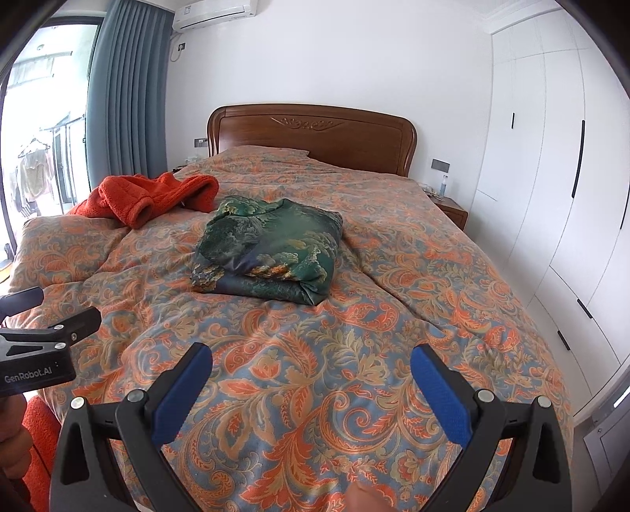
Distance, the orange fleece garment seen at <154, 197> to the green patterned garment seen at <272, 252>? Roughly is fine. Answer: 0.6 m.
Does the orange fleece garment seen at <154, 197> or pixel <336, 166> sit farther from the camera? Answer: Pixel <336, 166>.
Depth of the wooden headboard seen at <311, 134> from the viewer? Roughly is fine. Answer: 1.8 m.
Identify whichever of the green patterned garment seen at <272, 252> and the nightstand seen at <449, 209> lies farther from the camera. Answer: The nightstand.
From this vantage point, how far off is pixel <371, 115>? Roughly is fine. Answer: 1.7 m.
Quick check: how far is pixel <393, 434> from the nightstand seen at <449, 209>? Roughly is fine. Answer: 2.0 m.
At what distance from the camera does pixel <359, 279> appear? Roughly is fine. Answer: 0.5 m.
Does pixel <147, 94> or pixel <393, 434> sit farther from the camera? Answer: Pixel <147, 94>.
